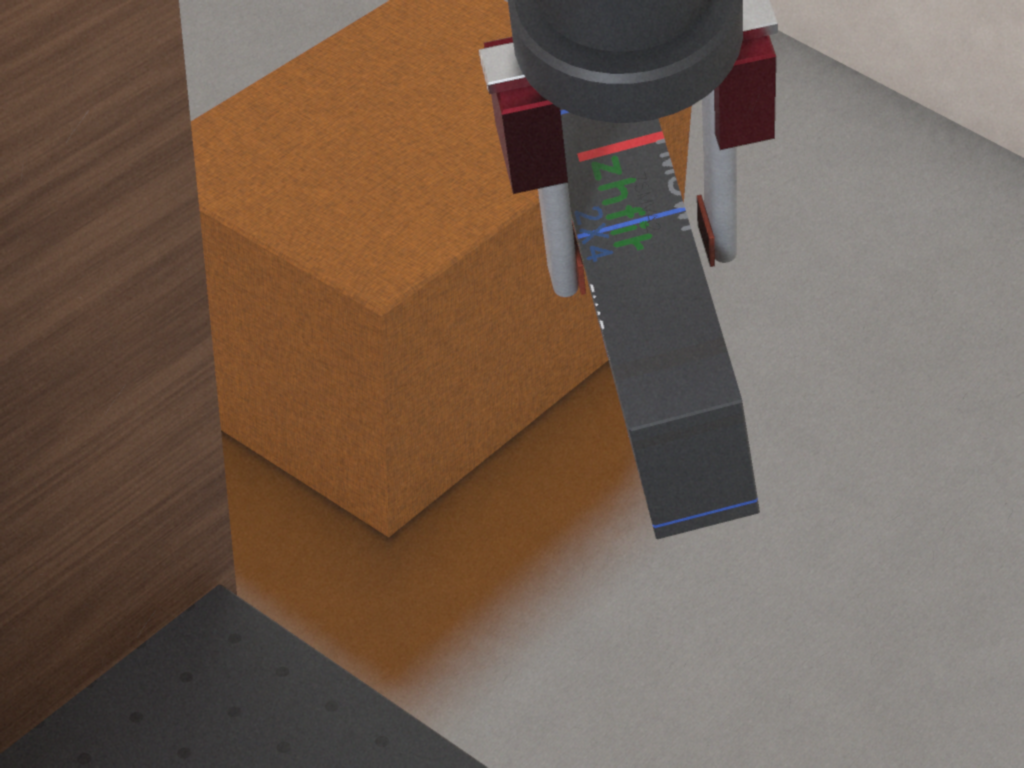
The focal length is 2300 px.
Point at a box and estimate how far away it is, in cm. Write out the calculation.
Location: (658, 326)
Edge pixels: (600, 326), (711, 297)
Span in the image = √((711 - 600)² + (326 - 297)²) = 115 px
Physical span ≈ 4.1 cm
Distance from the camera = focal length × physical span / span in the image = 2300 × 4.1 / 115 = 82.0 cm
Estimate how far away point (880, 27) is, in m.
3.170
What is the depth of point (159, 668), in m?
1.174
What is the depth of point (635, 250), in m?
0.836
